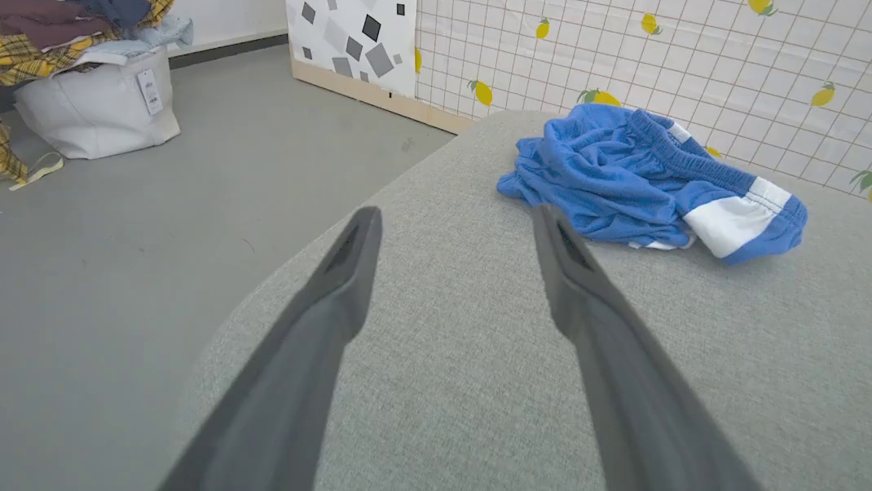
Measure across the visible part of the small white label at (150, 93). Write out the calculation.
Real size: about 10.9 cm
Endpoints: (143, 71), (157, 112)
Size in the image = sqrt((157 - 143)^2 + (112 - 71)^2) = 43 px
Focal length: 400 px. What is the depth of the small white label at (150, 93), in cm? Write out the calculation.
Distance = focal length * real size / size in the image = 400 * 10.9 / 43 = 101.4 cm
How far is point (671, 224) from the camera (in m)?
0.29
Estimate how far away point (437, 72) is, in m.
1.18
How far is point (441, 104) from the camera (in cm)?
122.5
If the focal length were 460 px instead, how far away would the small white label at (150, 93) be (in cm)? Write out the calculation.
Distance = focal length * real size / size in the image = 460 * 10.9 / 43 = 116.6 cm
